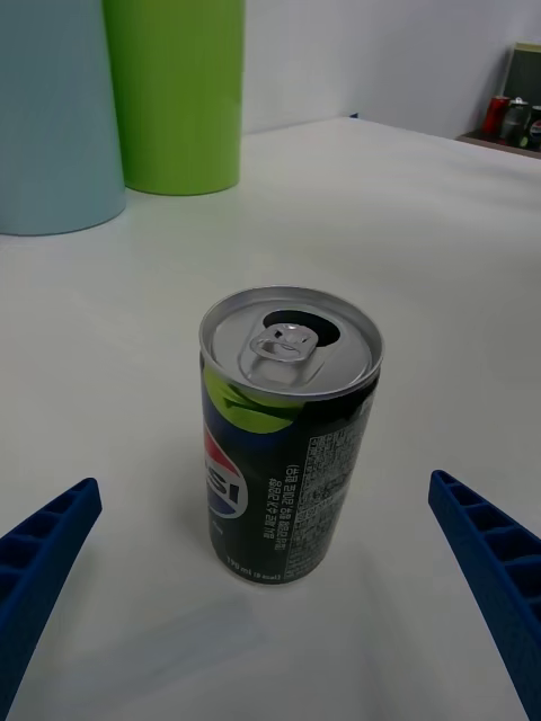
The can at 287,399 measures 1.9 in across.
